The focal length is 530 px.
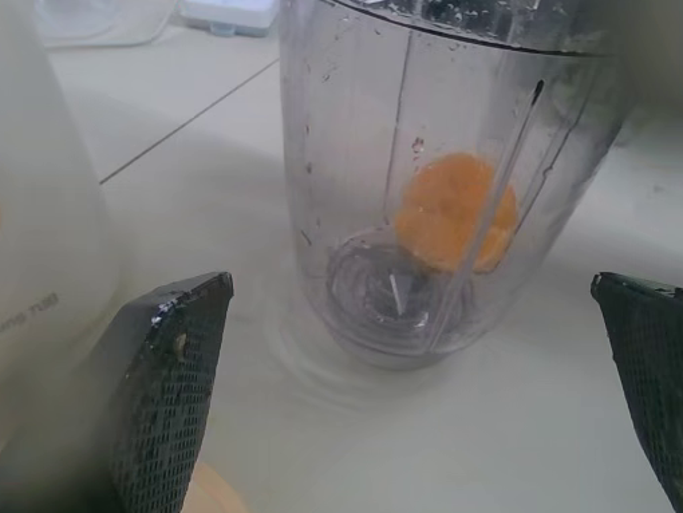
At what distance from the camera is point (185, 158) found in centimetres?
34.1

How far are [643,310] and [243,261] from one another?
8.59 inches

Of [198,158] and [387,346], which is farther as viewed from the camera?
[198,158]

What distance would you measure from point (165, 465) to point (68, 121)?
17.8cm

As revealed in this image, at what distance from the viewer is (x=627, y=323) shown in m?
0.087

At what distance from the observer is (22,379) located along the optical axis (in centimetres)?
21.1

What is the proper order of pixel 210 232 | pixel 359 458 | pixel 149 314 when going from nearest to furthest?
1. pixel 149 314
2. pixel 359 458
3. pixel 210 232

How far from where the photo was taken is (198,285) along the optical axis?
8.7 centimetres

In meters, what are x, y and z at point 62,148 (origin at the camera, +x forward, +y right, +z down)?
(0.203, -0.106, -0.041)

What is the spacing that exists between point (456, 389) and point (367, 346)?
4.2cm

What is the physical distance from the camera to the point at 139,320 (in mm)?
71

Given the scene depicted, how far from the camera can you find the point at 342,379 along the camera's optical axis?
0.746 ft

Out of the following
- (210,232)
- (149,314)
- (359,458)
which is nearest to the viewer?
(149,314)

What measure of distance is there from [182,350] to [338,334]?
0.547 ft

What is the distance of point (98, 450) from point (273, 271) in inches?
8.56

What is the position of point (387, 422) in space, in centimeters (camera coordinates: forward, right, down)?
(21.3, 1.9, 6.7)

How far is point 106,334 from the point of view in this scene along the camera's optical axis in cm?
7.0

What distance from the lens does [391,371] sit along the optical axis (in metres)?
0.232

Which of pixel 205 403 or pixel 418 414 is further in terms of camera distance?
pixel 418 414

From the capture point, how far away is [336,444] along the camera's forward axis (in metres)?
0.204

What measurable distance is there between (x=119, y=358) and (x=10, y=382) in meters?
0.181

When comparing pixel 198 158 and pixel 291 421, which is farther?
pixel 198 158

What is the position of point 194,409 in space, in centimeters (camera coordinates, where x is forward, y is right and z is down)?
(8.1, -2.2, 2.3)
